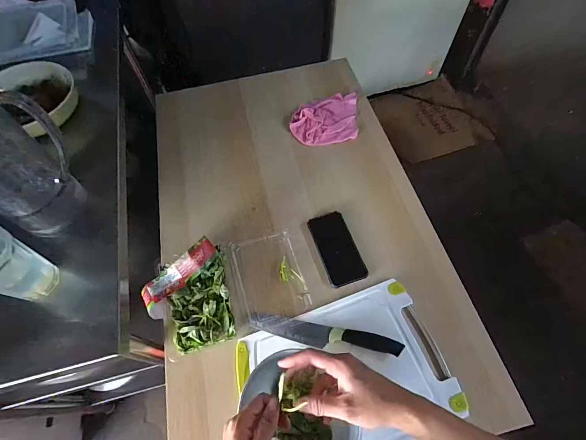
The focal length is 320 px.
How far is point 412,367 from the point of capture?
56.5 centimetres

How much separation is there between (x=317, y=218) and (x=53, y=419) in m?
1.045

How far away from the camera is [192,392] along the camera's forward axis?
1.871ft

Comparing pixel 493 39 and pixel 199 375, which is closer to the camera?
pixel 199 375

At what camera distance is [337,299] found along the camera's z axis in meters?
0.641

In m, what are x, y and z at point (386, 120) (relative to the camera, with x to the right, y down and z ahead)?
(0.604, -0.642, 2.076)

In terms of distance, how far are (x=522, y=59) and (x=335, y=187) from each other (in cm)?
159.5

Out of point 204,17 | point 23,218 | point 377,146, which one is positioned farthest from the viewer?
point 204,17

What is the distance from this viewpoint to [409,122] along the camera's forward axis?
2.010 metres

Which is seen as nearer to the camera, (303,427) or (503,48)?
(303,427)

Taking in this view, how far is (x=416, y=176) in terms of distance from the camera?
2067 mm

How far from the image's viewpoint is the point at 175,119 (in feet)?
2.997

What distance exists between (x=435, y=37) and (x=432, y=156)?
0.652 m

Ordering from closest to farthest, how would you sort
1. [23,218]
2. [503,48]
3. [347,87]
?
[23,218]
[347,87]
[503,48]

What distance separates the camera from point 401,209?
0.731 m

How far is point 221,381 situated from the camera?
57.6 cm

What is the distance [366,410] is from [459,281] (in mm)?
411

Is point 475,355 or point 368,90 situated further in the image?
point 368,90

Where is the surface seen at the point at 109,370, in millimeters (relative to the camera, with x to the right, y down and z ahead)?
(-486, 398, 848)

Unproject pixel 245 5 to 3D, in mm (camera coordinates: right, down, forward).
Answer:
(-194, -876, 1311)

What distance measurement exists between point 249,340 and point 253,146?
0.504 m

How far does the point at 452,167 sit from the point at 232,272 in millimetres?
1663

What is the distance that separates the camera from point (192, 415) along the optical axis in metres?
0.556
